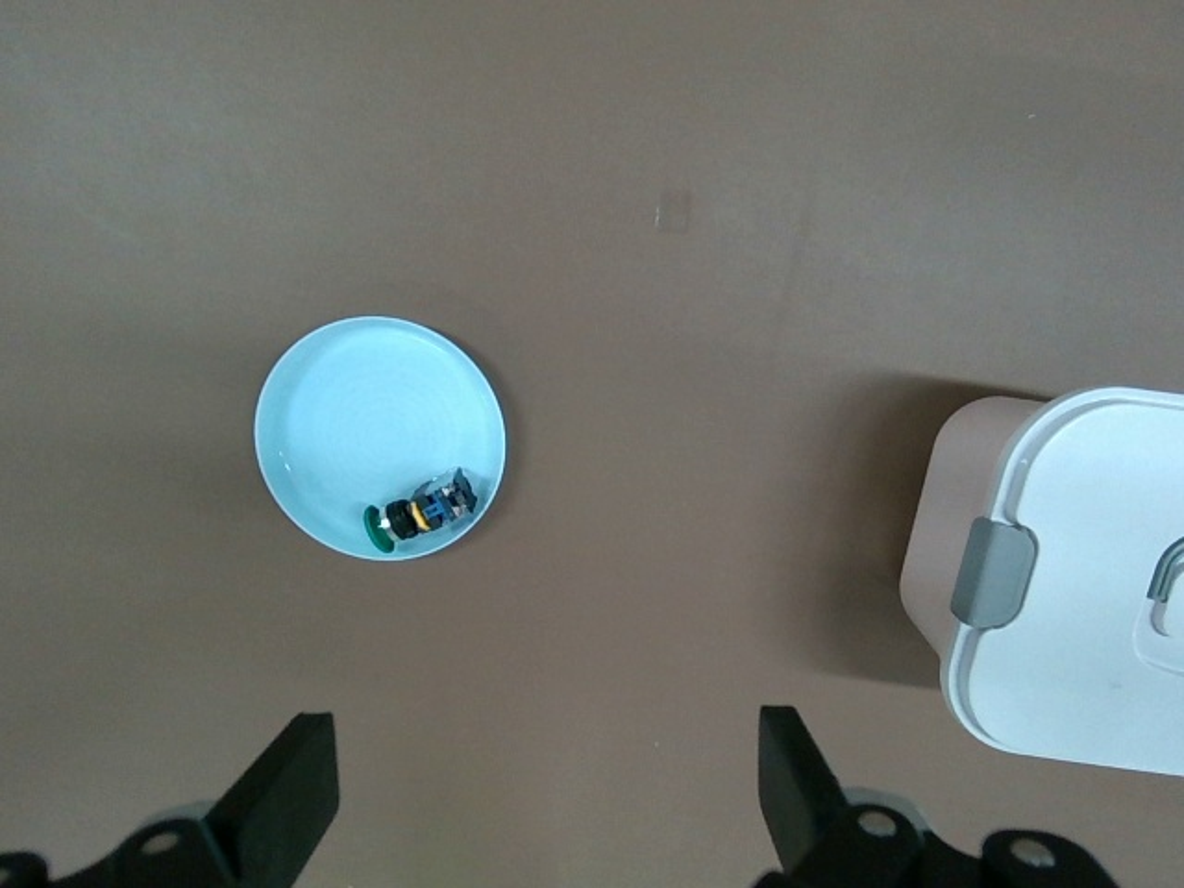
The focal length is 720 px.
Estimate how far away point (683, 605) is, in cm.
58.5
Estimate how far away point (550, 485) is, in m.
0.560
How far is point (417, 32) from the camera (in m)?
0.488
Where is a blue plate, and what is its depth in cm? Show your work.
Position in the image: (376, 406)
Endpoints: (256, 438), (504, 438)
Size in the image = 504 - 256 = 248 px
Physical size ≈ 18.4 cm
Depth = focal length × physical size / size in the image = 720 × 18.4 / 248 = 53.4 cm
